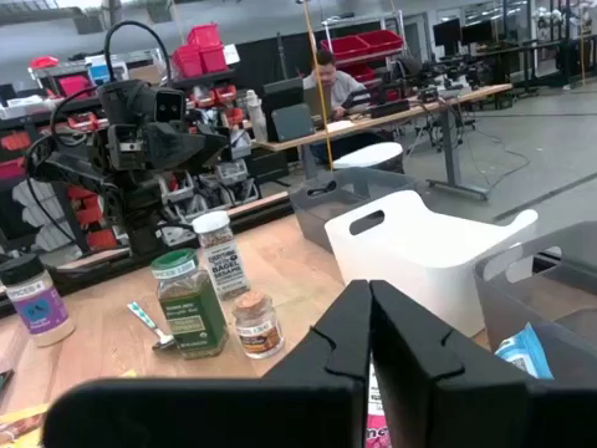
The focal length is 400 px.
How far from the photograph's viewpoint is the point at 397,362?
75mm

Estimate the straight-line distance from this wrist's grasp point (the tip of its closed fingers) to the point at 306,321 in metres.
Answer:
0.302

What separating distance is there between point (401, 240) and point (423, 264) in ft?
0.663

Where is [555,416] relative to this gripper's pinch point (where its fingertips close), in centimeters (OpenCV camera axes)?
(0.4, -0.2, -7.5)

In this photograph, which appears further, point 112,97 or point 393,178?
point 393,178

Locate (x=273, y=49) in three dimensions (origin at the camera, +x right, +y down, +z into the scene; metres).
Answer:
(-0.244, -1.711, 3.974)

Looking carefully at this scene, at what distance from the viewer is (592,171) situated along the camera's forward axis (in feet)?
9.121

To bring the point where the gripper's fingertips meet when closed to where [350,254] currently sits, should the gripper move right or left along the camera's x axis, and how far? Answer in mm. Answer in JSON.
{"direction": "right", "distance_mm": 36}

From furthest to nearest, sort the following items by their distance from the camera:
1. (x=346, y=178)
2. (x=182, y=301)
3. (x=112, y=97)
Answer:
(x=346, y=178) > (x=112, y=97) > (x=182, y=301)

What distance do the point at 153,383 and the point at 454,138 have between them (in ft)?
11.200

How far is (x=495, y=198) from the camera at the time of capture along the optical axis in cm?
267.1

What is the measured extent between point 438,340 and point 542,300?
315 mm

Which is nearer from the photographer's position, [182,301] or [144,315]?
[182,301]

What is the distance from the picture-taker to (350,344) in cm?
6.8

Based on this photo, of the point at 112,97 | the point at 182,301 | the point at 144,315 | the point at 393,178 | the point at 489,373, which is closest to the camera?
the point at 489,373

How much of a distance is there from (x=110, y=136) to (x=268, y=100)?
1895 mm

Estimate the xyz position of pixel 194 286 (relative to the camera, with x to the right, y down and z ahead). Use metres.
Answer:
(-0.098, 0.060, 0.392)

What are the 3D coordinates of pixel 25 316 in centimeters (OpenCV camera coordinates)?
(-31.8, 10.8, 49.0)

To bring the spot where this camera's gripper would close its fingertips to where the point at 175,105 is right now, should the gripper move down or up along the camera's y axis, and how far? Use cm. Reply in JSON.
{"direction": "up", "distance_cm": 17.9}

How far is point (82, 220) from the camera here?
255.1cm

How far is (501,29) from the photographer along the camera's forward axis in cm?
458.4

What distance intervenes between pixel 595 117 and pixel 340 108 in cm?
316.4

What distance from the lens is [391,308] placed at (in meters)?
0.084

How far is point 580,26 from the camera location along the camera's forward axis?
4.509 m

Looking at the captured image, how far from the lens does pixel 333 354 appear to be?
64 mm

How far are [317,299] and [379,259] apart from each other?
0.100 metres

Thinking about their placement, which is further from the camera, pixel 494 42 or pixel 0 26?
pixel 494 42
